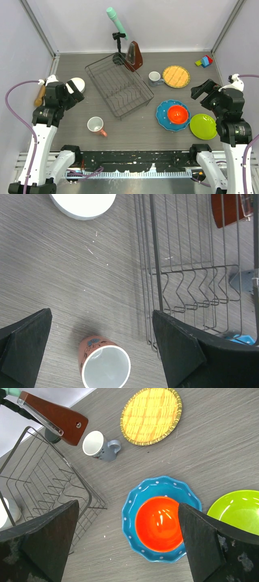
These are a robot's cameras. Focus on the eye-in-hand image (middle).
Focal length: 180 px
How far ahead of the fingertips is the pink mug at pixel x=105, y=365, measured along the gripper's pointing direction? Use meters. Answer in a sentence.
Ignoring sideways offset, the pink mug at pixel x=105, y=365 is ahead of the fingertips along the gripper's pointing direction by 0.017 m.
